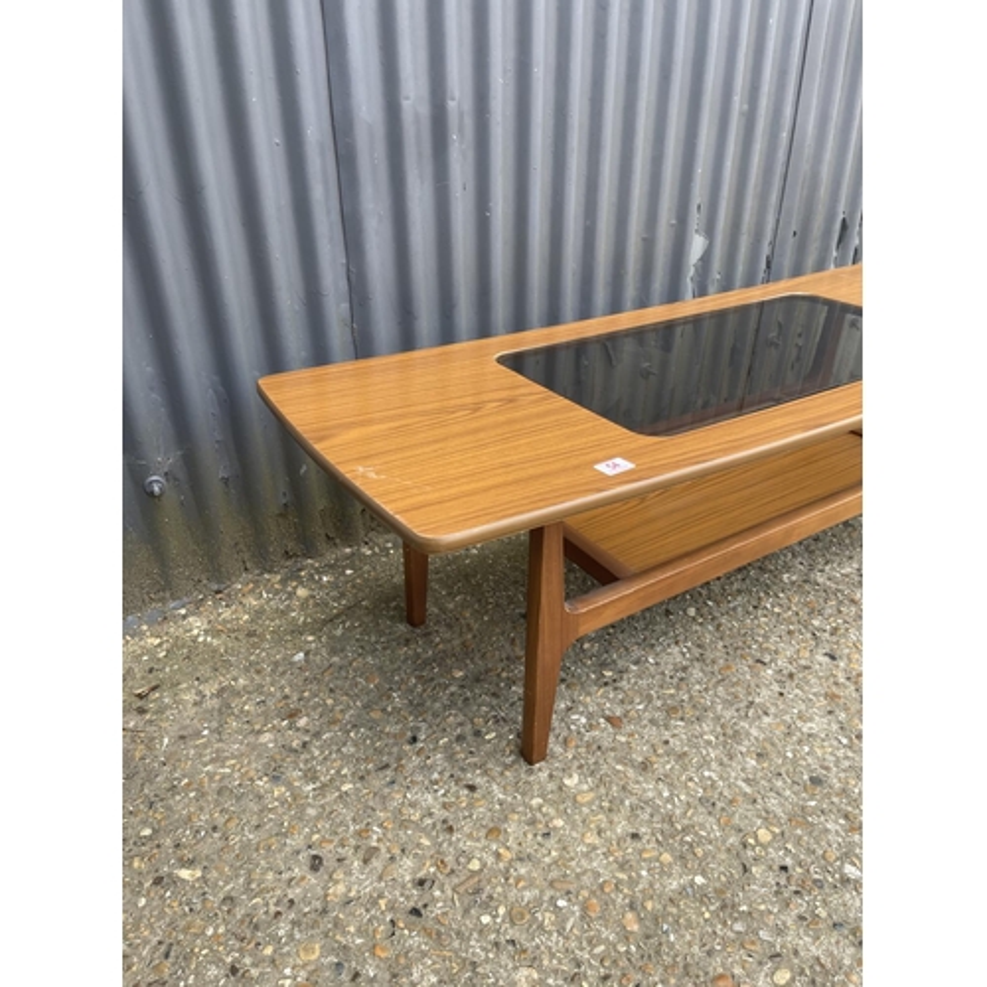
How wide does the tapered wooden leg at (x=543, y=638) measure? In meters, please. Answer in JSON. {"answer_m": 0.056}
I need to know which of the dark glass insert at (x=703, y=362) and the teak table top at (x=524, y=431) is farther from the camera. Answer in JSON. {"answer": "dark glass insert"}
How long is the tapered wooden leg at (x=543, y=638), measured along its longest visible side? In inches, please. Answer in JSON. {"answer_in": 13.2}
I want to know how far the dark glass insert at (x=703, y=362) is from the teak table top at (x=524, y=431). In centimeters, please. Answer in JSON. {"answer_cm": 46.5}
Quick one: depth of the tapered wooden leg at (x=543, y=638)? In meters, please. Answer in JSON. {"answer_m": 1.479}
